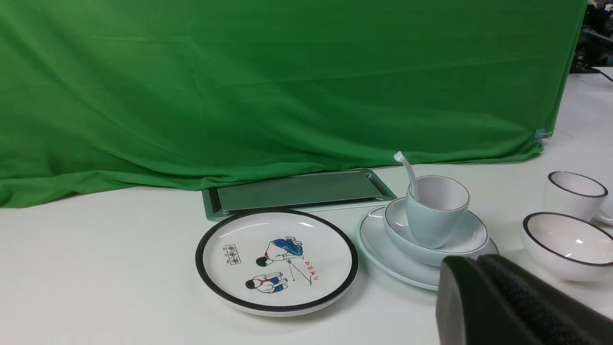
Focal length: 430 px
<question>Where along the depth axis is point (422, 296), counting from the camera?
a) 27.1 centimeters
b) 90.5 centimeters
c) 14.9 centimeters
d) 49.6 centimeters</question>
<answer>d) 49.6 centimeters</answer>
<question>Where along the depth axis is point (108, 114), counting from the camera?
a) 15.4 centimeters
b) 61.3 centimeters
c) 7.7 centimeters
d) 30.7 centimeters</question>
<answer>b) 61.3 centimeters</answer>
<question>Where along the depth axis is point (268, 137), counting from the camera?
a) 69.4 centimeters
b) 49.2 centimeters</question>
<answer>a) 69.4 centimeters</answer>
